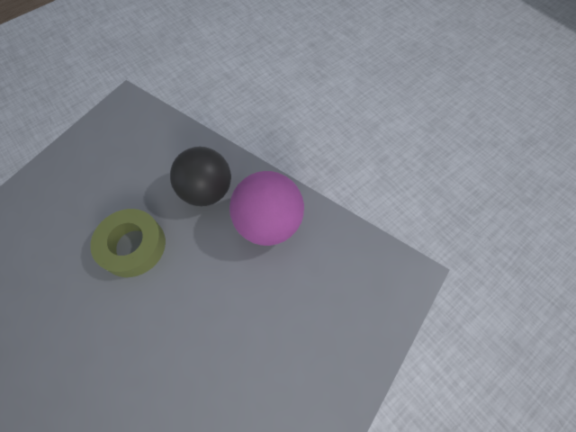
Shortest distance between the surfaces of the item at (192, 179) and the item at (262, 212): 1.2 centimeters
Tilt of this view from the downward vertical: 25 degrees
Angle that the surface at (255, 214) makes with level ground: 38 degrees
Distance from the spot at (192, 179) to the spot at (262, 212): 7.4 centimeters
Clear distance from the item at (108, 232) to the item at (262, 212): 6.9 centimeters
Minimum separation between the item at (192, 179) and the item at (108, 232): 3.0 centimeters
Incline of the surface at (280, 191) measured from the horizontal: 23 degrees
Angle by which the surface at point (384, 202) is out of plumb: 90 degrees
